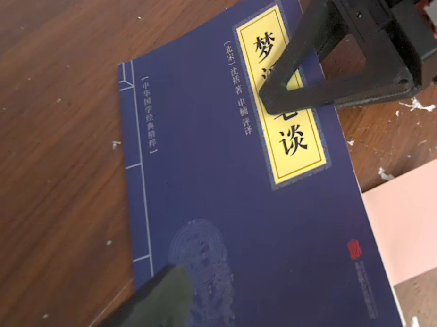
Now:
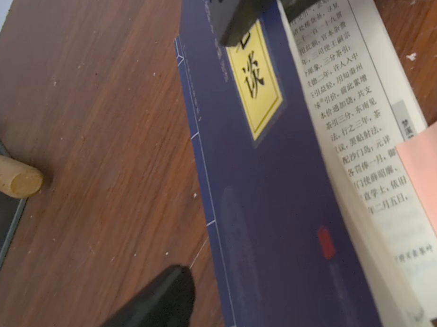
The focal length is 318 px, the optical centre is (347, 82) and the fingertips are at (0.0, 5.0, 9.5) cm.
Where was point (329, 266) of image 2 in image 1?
[354, 263]
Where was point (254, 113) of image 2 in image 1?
[284, 165]
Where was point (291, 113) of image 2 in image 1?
[333, 174]
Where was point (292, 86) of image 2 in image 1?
[341, 158]
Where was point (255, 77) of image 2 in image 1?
[296, 142]
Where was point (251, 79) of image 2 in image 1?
[290, 142]
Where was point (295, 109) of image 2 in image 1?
[340, 172]
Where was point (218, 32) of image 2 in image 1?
[263, 102]
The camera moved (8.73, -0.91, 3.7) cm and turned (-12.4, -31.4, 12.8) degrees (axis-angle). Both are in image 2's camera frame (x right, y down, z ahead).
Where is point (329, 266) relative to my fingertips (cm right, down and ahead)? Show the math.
Same point in image 1: (354, 263)
Lens distortion: small
Corrected for the turn = (354, 263) rotated by (12.4, 31.4, -12.8) degrees = (579, 180)
Shift in x = 579 - 329 = 250 px
Pixels from centre = 579 - 347 = 232 px
Depth = (focal length · move right - pixels from centre · move ahead) / shift = (318 · 8.73 - 232 · 3.7) / 250 = (2776.14 - 858.4) / 250 = 1917.74 / 250 = 7.7 cm
Right of the camera ≈ -0.4 cm
Down from the camera ≈ 4.2 cm
Offset = (right, down, depth) - fingertips = (-0.4, 4.2, 7.7) - (0.0, 5.0, 9.5) = (-0.4, -0.8, -1.8) cm
Would the fingertips close on that exact spot? maybe
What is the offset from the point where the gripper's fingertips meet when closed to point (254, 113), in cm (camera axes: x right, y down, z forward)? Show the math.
Same point in image 1: (284, 165)
Lens distortion: small
Corrected for the turn = (284, 165) rotated by (12.4, 31.4, -12.8) degrees = (475, 88)
Shift in x = 475 - 254 = 221 px
Pixels from centre = 475 - 347 = 128 px
Depth = (focal length · move right - pixels from centre · move ahead) / shift = (318 · 8.73 - 128 · 3.7) / 221 = (2776.14 - 473.6) / 221 = 2302.54 / 221 = 10.4 cm
Right of the camera = (x - centre x) · depth / focal length = (254 - 347) · 10.4 / 318 = -3.0 cm
Down from the camera = (y - centre y) · depth / focal length = (113 - 82) · 10.4 / 318 = 1.0 cm
Offset = (right, down, depth) - fingertips = (-3.0, 1.0, 10.4) - (0.0, 5.0, 9.5) = (-3.0, -4.0, 0.9) cm
Would the fingertips close on that exact spot? no
